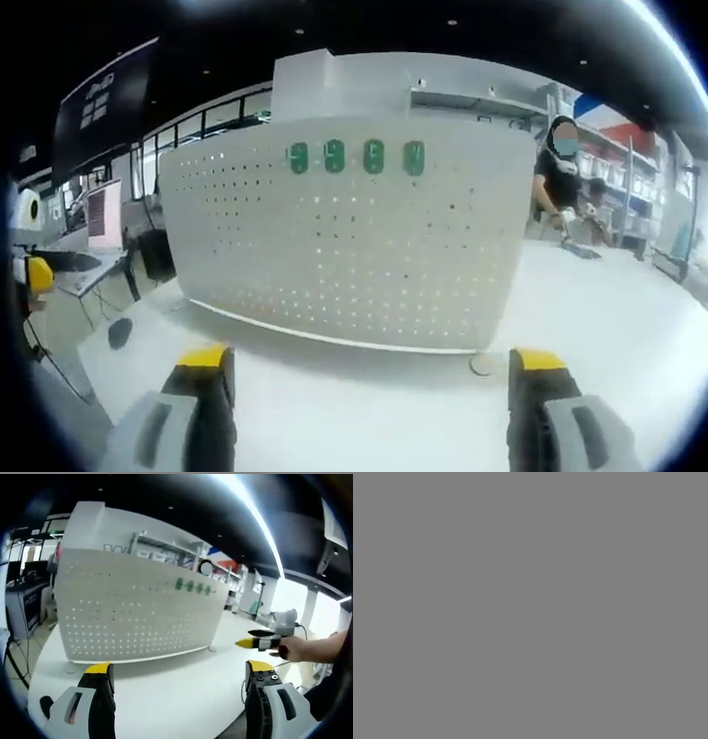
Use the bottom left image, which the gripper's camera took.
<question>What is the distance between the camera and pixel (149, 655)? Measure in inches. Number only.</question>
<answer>17.1</answer>
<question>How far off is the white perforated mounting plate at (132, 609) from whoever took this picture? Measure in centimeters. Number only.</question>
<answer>33.7</answer>
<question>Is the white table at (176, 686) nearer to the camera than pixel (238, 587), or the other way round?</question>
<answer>white table at (176, 686)</answer>
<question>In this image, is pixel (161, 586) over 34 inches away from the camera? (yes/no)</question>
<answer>No.</answer>
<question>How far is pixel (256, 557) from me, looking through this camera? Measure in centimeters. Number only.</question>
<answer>341.6</answer>
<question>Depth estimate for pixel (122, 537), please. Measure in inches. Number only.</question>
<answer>83.2</answer>
